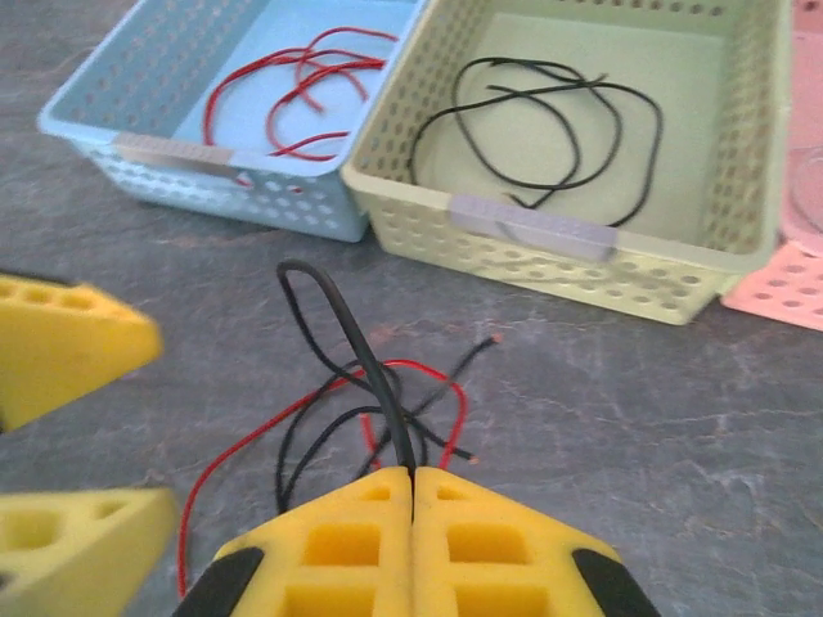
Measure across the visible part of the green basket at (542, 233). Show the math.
Real size ≈ 21.5 cm
Edge pixels: (347, 161), (783, 161)
Apparent size = 783 - 347 = 436 px
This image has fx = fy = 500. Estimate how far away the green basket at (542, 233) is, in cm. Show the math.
Depth = focal length · real size / apparent size = 500 · 21.5 / 436 = 24.7 cm
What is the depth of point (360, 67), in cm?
42.4
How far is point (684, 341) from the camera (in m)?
0.289
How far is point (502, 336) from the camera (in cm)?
30.2
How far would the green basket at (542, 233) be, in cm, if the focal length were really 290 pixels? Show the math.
Depth = focal length · real size / apparent size = 290 · 21.5 / 436 = 14.3 cm
